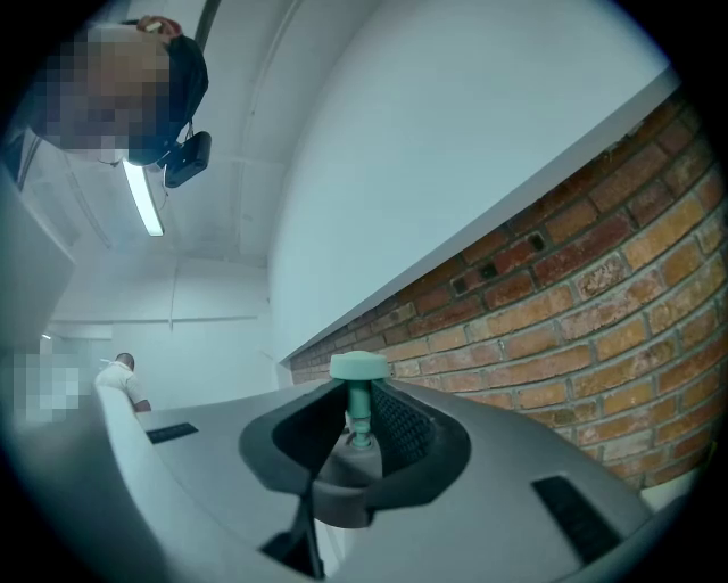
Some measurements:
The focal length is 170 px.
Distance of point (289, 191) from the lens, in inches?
52.4 inches

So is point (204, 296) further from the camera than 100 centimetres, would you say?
Yes

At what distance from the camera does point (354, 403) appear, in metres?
0.106 metres

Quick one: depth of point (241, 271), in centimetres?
242.9 centimetres

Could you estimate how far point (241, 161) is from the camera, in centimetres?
120.4 centimetres

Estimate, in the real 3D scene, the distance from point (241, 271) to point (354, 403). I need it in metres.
3.028 metres

